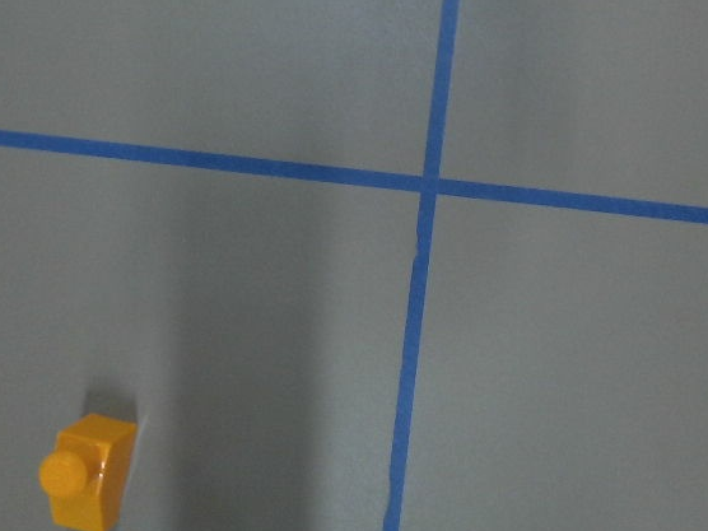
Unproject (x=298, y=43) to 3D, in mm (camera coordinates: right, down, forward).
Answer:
(-34, -135, 358)

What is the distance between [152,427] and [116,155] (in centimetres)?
16.8

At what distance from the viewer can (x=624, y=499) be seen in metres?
0.35

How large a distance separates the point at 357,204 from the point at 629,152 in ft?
0.55

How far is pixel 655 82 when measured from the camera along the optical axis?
13.60 inches

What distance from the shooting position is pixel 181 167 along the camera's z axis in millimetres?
364

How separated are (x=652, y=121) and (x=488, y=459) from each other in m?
0.23

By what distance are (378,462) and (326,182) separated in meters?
0.17

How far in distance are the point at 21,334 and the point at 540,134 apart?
0.34 meters

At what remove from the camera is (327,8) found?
35.6cm

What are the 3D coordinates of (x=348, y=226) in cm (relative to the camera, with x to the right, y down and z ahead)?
(-0.3, -2.4, 35.9)

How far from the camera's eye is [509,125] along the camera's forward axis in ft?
1.15

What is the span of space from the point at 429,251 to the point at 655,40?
18.6cm

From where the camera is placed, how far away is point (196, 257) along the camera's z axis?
365 millimetres

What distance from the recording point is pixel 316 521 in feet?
1.20

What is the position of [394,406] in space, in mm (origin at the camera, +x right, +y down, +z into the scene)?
(25, 86, 361)

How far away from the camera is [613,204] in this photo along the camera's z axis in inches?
13.74

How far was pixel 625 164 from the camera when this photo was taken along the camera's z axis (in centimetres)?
34.8
